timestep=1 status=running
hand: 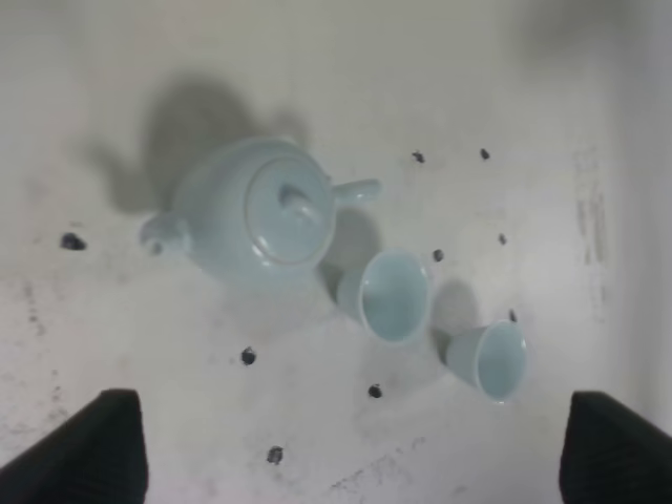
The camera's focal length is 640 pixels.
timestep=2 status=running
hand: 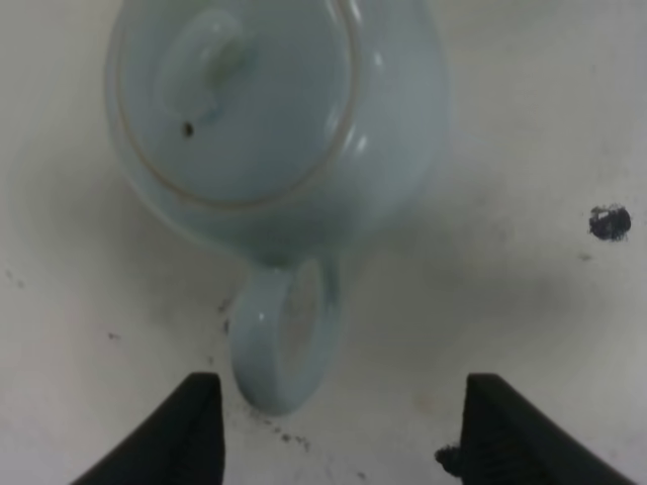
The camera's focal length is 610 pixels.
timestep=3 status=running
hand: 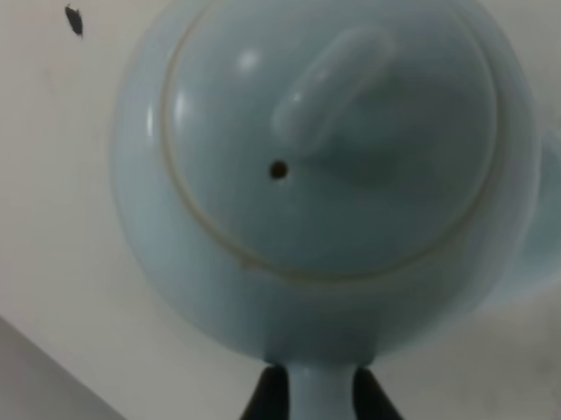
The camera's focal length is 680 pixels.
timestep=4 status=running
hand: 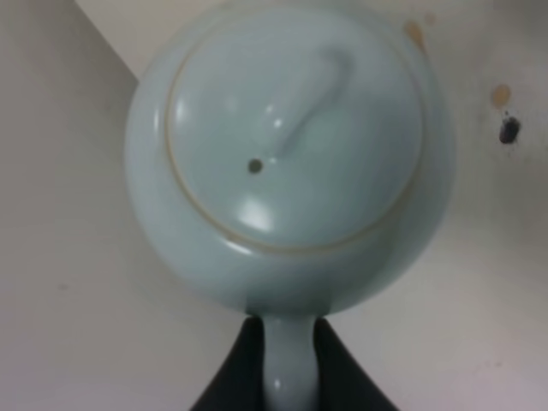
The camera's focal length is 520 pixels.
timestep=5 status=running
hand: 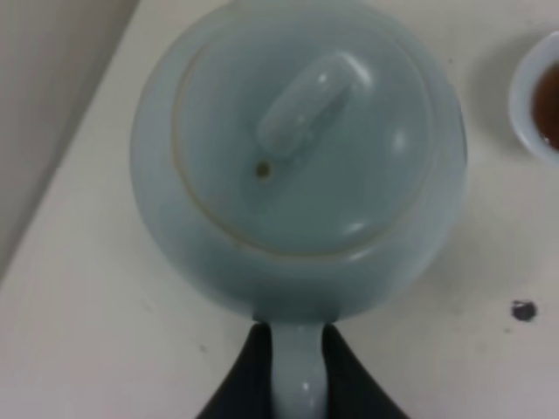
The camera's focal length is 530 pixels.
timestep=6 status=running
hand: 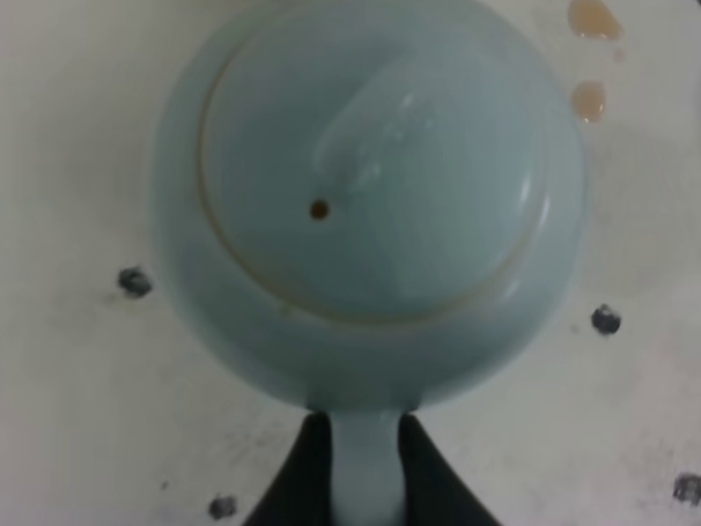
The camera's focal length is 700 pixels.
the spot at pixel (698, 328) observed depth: 24 cm
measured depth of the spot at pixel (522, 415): 24 cm
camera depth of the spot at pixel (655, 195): 24 cm
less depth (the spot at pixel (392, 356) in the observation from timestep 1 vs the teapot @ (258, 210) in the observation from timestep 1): the teapot @ (258, 210) in the observation from timestep 1
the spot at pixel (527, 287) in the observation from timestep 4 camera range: 22 cm
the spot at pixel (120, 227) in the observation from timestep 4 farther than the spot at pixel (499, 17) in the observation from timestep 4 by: 20 cm
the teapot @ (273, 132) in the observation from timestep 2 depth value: 11 cm
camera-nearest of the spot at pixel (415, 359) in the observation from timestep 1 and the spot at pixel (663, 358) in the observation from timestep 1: the spot at pixel (415, 359) in the observation from timestep 1
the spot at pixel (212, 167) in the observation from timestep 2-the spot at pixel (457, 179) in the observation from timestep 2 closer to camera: the spot at pixel (212, 167) in the observation from timestep 2
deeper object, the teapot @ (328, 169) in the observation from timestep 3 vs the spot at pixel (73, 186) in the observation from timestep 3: the spot at pixel (73, 186) in the observation from timestep 3
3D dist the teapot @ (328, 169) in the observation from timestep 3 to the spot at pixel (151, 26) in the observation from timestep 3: 10 cm
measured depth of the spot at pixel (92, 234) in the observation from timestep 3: 33 cm
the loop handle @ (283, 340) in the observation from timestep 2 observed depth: 19 cm
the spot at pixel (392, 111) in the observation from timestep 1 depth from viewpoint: 43 cm
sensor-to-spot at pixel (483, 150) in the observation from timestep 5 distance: 24 cm
